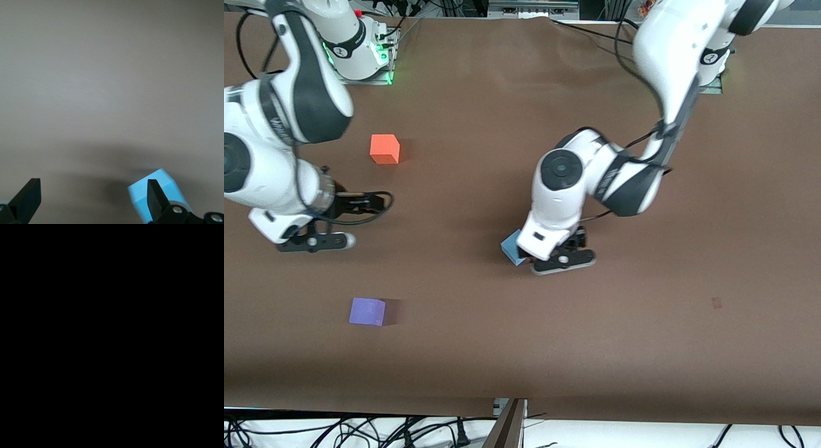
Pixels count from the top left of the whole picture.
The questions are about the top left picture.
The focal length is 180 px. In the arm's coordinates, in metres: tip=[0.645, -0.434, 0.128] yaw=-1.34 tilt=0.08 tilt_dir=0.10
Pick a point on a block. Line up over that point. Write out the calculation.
Block: at (165, 183)
Going straight down, the gripper lands at: (99, 149)
Error right in the picture ~ 0.101 m
Error up in the picture ~ -0.047 m
Picture right, in the arm's axes = (cos(yaw), sin(yaw)) = (cos(-1.34), sin(-1.34)) = (0.229, -0.973)
Picture up, in the arm's axes = (-sin(yaw), cos(yaw)) = (0.973, 0.229)
Move = error right * picture right + error up * picture up = 0.101 * (0.229, -0.973) + (-0.047) * (0.973, 0.229) = (-0.023, -0.109) m
Target = tip + move = (0.645, -0.434) + (-0.023, -0.109) = (0.622, -0.543) m
Distance to move = sqrt((-0.023)**2 + (-0.109)**2) = 0.111 m
Already lined up (within 0.02 m)? 0.111 >= 0.02, so no
